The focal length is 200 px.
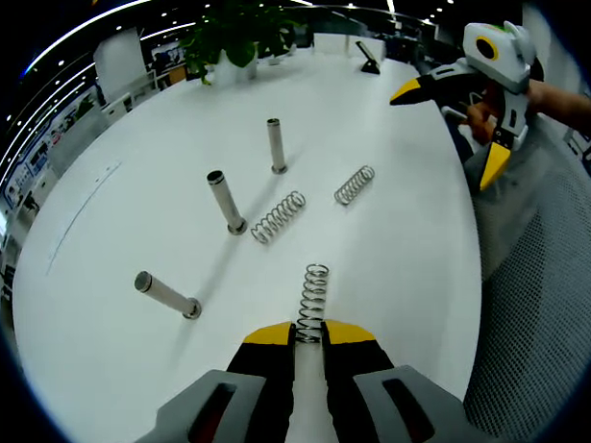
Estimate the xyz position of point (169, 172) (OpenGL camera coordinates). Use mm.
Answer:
(-174, 68, -236)

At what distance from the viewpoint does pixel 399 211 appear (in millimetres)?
176

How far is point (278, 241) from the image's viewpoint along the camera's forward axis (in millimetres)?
164

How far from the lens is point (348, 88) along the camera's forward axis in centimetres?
41.1

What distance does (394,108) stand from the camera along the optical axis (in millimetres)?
339

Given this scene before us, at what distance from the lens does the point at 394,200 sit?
0.605 feet

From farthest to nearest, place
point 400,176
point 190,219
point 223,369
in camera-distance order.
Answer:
point 400,176 > point 190,219 > point 223,369

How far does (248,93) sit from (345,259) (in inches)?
17.83

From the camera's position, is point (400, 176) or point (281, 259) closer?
point (281, 259)

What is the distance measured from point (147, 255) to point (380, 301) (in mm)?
210

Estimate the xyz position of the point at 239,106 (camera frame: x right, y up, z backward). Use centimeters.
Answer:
(-11.6, 23.7, -35.9)

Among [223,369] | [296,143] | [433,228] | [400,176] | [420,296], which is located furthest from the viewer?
[296,143]

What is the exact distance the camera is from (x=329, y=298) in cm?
13.3

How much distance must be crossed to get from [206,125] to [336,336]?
37.4 cm

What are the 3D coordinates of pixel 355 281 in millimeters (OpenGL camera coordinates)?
(43, -43, -139)

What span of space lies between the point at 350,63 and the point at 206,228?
0.958 m

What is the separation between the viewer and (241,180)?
212 mm

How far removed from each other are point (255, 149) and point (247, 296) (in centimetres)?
18.5

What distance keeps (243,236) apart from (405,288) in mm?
136

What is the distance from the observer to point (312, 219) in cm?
17.5

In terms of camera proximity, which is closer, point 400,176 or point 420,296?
point 420,296

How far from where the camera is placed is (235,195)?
198 mm

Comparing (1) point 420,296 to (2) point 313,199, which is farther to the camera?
(2) point 313,199
